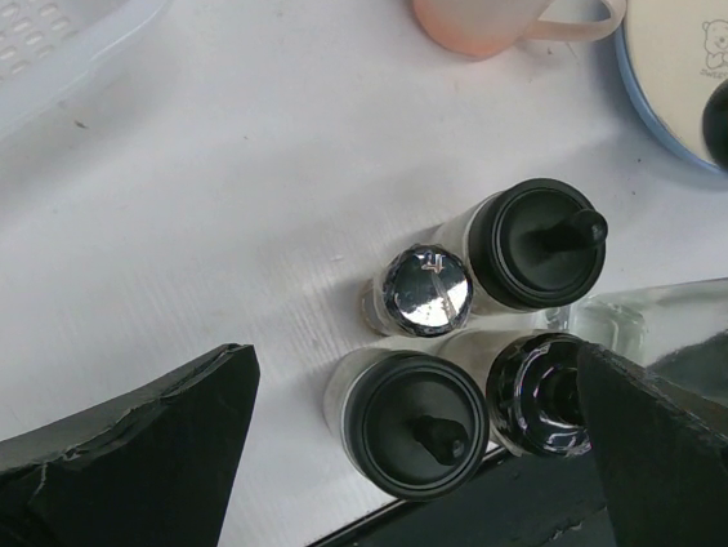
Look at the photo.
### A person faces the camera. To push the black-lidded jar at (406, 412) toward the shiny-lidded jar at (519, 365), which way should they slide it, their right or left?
Left

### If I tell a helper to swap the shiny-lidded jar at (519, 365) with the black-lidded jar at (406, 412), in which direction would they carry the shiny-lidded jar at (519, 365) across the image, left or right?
Left

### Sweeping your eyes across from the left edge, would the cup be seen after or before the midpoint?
After

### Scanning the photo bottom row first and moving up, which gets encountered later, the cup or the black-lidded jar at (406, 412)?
The cup

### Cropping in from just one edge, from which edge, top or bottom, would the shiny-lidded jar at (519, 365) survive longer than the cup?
Top

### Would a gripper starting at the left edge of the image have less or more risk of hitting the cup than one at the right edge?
Less

